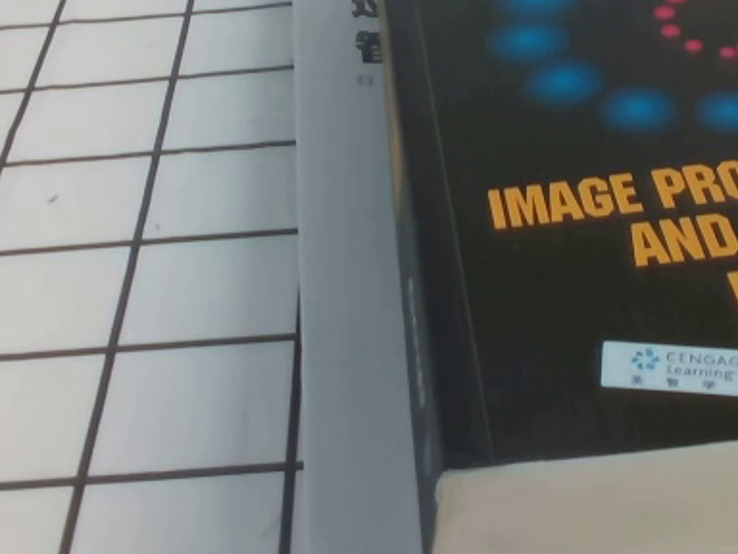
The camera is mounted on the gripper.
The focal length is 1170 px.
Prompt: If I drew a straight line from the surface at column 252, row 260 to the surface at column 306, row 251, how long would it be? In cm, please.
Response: 2.5 cm

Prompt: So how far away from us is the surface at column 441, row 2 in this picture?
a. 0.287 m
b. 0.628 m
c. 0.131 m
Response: a. 0.287 m

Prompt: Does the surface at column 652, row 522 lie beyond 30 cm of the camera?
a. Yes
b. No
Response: b. No

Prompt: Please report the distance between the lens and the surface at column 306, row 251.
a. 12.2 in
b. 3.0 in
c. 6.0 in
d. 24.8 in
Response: a. 12.2 in

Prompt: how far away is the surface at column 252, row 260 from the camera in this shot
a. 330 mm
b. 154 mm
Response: a. 330 mm

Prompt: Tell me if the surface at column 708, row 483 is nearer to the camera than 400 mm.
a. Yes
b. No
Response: a. Yes

